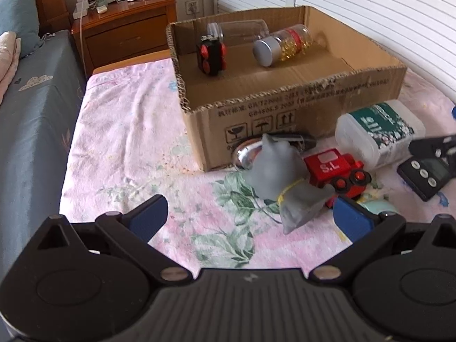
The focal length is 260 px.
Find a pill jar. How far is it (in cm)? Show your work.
Position in the image: (281, 47)
Edge pixels: (277, 31), (288, 58)
Apparent span = sqrt((288 - 277)**2 + (58 - 31)**2) = 29 px
True span ~ 4.2 cm
Distance = focal length * true span / apparent span = 260 * 4.2 / 29 = 37.7 cm
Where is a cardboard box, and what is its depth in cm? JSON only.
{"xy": [288, 108], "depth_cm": 22.8}
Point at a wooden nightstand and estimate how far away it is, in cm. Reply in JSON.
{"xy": [128, 24], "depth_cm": 93.8}
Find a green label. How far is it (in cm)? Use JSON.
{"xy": [379, 130], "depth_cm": 23.2}
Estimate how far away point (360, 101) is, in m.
0.259
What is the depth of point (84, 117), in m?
0.310
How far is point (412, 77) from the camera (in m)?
0.378
